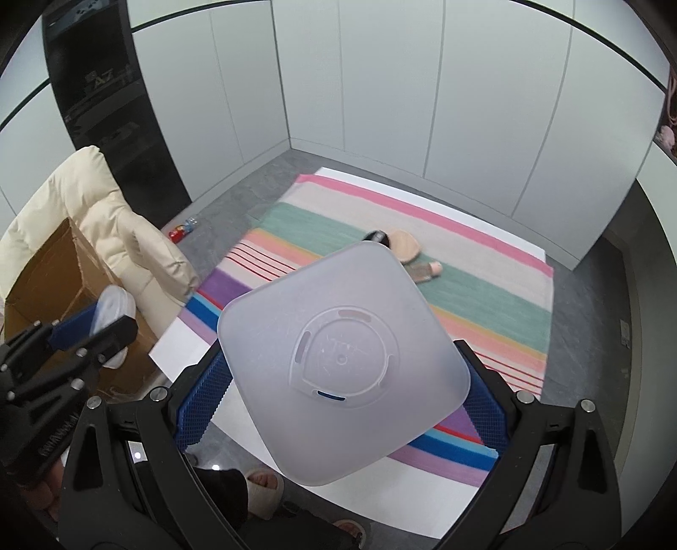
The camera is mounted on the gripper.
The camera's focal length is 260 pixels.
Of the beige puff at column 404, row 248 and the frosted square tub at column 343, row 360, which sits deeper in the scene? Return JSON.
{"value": "beige puff"}

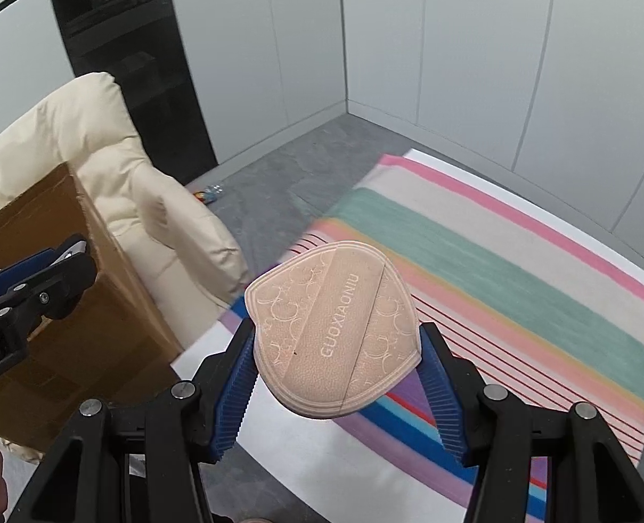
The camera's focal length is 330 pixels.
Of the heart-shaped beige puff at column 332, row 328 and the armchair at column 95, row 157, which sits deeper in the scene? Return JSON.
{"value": "armchair"}

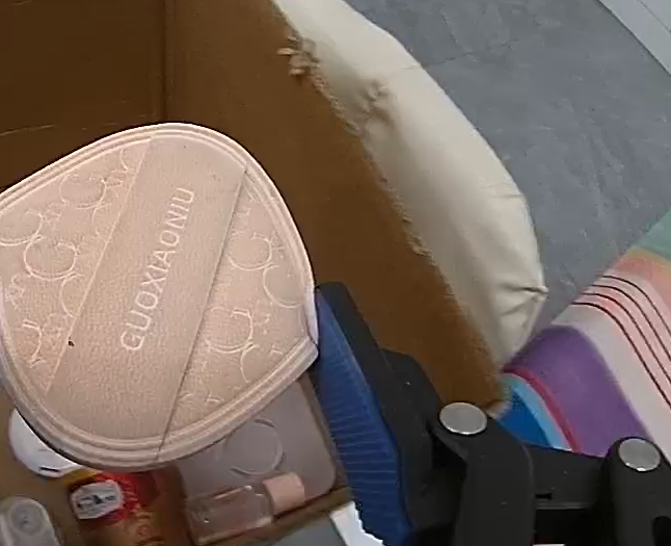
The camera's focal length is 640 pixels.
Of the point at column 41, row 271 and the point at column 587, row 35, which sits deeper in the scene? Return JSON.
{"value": "point at column 587, row 35"}

